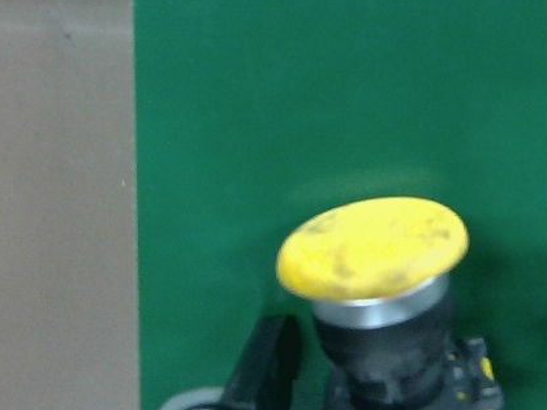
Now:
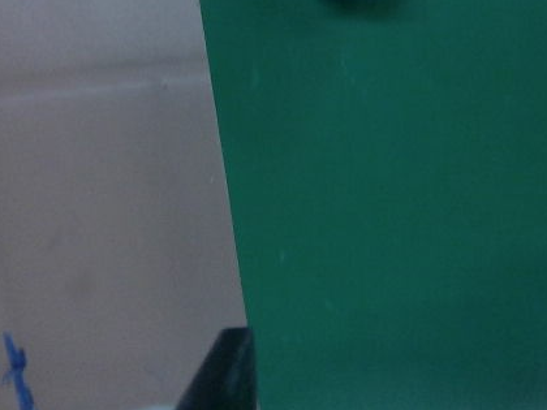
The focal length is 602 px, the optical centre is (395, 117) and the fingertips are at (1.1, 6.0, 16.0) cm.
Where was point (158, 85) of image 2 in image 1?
[59, 32]
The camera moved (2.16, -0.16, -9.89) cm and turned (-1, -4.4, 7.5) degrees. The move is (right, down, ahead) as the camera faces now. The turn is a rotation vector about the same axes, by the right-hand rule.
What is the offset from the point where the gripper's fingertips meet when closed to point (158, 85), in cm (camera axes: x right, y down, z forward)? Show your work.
Same point in image 1: (59, 32)
Lens distortion: small
Corrected for the turn = (59, 32) rotated by (1, 4.4, -7.5) degrees = (108, 65)
Disparity in x = 108 - 158 = -50 px
Pixels from centre = 108 - 395 = -287 px
Depth = (focal length * move right - pixels from centre * move ahead) / disparity = (602 * 2.16 - (-287) * (-9.89)) / (-50) = (1300.32 - 2838.43) / (-50) = -1538.11 / (-50) = 30.8 cm
Right of the camera = (x - centre x) * depth / focal length = (158 - 395) * 30.8 / 602 = -12.1 cm
Down from the camera = (y - centre y) * depth / focal length = (85 - 117) * 30.8 / 602 = -1.6 cm
Offset = (right, down, depth) - fingertips = (-12.1, -1.6, 30.8) - (1.1, 6.0, 16.0) = (-13.2, -7.6, 14.8) cm
Would the fingertips close on that exact spot? no
